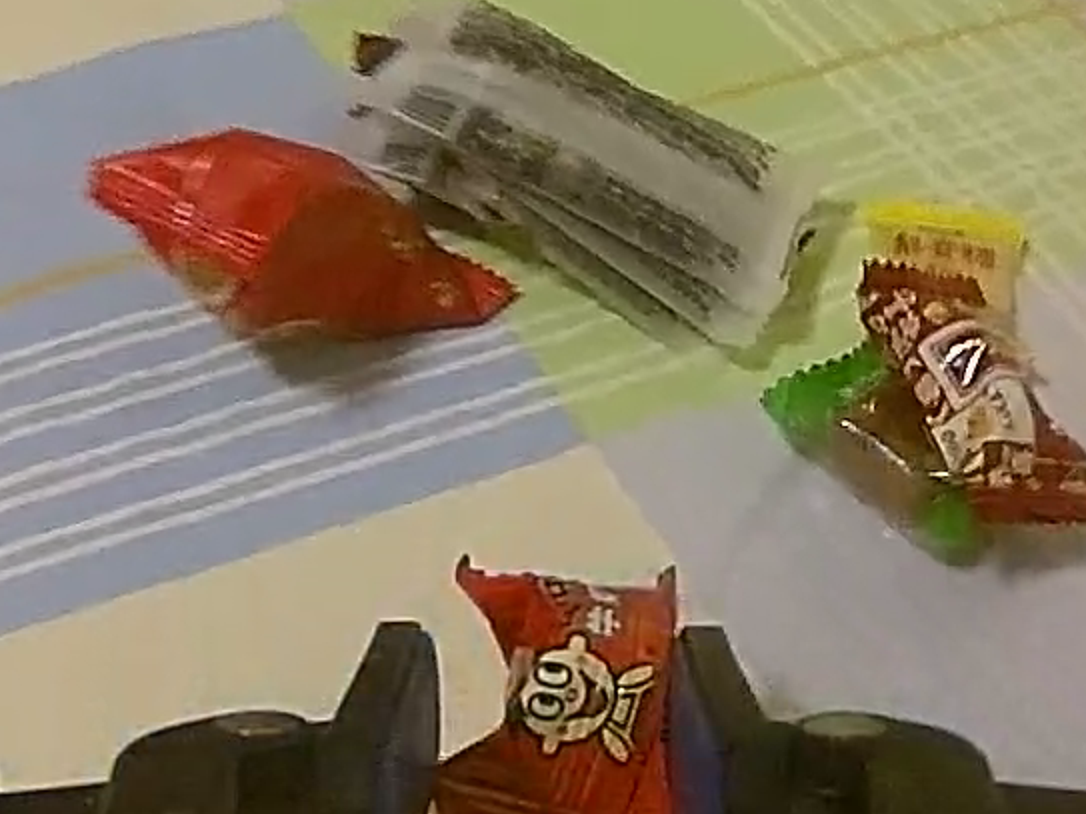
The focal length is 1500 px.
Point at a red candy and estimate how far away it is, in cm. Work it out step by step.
Position in the image: (279, 235)
Opposite edges: (232, 326), (351, 166)
Span in pixels = √((351 − 232)² + (326 − 166)²) = 199 px
Physical span ≈ 3.3 cm
Depth = focal length × physical span / span in pixels = 1500 × 3.3 / 199 = 24.9 cm
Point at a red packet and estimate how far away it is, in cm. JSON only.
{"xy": [569, 777], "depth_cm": 14.3}
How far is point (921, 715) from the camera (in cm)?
21.7
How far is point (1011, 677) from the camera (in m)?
0.222
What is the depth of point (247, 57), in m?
0.332
